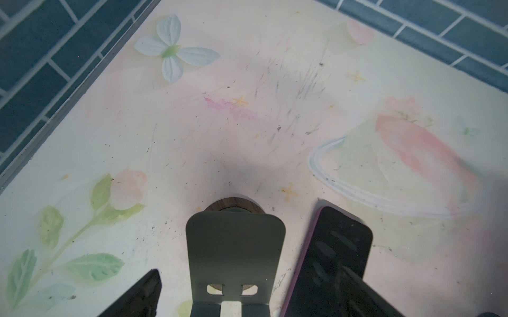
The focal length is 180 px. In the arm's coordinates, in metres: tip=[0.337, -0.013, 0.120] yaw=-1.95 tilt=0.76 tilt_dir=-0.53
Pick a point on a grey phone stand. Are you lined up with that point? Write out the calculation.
Grey phone stand: at (233, 241)
Spot straight below the gripper: (238, 263)
Error right in the picture ≈ -0.005 m
Error up in the picture ≈ 0.014 m
Picture right, in the arm's axes = (cos(yaw), sin(yaw)) = (cos(-1.95), sin(-1.95)) = (-0.370, -0.929)
Picture up, in the arm's axes = (-sin(yaw), cos(yaw)) = (0.929, -0.370)
Move = error right × picture right + error up × picture up = -0.005 × (-0.370, -0.929) + 0.014 × (0.929, -0.370) = (0.015, -0.001) m
New position = tip + move = (0.337, -0.013) + (0.015, -0.001) = (0.352, -0.014) m
Length of the move = √(0.015² + (-0.001)²) = 0.015 m
Lined up (within 0.02 m)? 0.015 < 0.02, so yes
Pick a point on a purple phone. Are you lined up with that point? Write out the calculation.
Purple phone: at (337, 242)
Spot straight below the gripper: (238, 263)
Error right in the picture ≈ 0.125 m
Error up in the picture ≈ 0.007 m
Picture right, in the arm's axes = (cos(yaw), sin(yaw)) = (cos(-1.95), sin(-1.95)) = (-0.370, -0.929)
Picture up, in the arm's axes = (-sin(yaw), cos(yaw)) = (0.929, -0.370)
Move = error right × picture right + error up × picture up = 0.125 × (-0.370, -0.929) + 0.007 × (0.929, -0.370) = (-0.040, -0.119) m
New position = tip + move = (0.337, -0.013) + (-0.040, -0.119) = (0.297, -0.132) m
Length of the move = √((-0.040)² + (-0.119)²) = 0.126 m
Lined up (within 0.02 m)? 0.126 ≥ 0.02, so no
